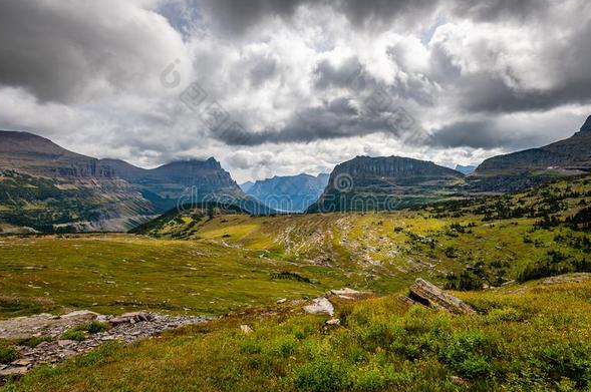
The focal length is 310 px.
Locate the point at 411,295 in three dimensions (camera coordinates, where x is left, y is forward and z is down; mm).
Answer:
(-8532, 22645, 7337)

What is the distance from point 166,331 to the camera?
80.3ft

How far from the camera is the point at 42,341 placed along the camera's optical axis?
860 inches

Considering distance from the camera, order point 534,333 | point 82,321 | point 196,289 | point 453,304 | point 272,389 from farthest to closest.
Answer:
point 196,289 > point 82,321 > point 453,304 > point 534,333 > point 272,389

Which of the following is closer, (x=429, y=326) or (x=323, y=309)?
(x=429, y=326)

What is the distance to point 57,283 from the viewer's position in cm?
5383

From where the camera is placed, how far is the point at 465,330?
1240cm

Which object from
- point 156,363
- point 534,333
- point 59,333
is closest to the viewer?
point 534,333

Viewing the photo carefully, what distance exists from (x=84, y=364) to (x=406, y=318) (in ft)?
54.4

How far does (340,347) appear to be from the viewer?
13.2m

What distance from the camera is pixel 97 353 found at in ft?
55.8

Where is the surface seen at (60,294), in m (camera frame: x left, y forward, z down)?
(35.93, 46.96, 15.15)

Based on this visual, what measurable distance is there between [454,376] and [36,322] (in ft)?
114

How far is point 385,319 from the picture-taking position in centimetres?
1625

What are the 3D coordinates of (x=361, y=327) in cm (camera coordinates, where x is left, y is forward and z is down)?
(-342, 1595, 683)

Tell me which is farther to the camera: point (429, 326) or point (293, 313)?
point (293, 313)

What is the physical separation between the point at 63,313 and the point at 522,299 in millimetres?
45361

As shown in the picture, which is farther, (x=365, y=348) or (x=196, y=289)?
(x=196, y=289)

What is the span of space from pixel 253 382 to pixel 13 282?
5644 cm

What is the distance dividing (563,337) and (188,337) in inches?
785

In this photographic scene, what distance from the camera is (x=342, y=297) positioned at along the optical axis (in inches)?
1163

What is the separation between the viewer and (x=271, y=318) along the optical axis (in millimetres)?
24203

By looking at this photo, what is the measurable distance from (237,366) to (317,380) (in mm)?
4316
